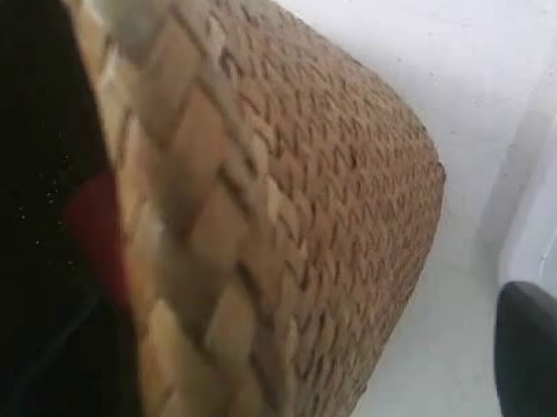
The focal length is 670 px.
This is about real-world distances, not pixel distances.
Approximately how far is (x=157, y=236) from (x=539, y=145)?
0.237 meters

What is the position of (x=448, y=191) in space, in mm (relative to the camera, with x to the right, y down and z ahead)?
(73, -7, 287)

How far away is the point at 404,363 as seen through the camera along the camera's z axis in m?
0.299

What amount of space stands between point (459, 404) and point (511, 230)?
3.05 inches

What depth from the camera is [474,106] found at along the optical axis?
28.0 cm

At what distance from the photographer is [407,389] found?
30.0cm

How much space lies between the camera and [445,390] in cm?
29.3

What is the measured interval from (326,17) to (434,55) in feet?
0.174

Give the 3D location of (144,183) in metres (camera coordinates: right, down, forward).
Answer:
(-0.014, -0.003, 0.068)

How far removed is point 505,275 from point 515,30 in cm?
10.2

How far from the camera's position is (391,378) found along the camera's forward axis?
30.2 centimetres

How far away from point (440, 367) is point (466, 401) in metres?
0.017

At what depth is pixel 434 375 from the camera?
0.967 ft

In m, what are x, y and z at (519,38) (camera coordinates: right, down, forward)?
(0.099, -0.070, 0.271)

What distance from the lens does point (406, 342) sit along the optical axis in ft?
0.980

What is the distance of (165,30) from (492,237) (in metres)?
0.236

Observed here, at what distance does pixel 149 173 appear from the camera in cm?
6.8

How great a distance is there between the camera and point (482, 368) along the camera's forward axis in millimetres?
288
